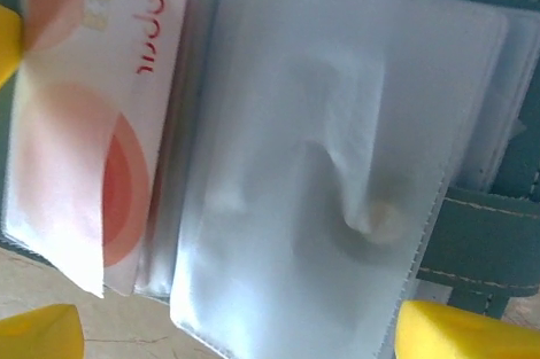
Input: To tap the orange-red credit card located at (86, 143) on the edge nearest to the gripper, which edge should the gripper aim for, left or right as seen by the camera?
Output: right
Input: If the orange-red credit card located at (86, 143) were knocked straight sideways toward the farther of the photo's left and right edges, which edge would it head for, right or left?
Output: right
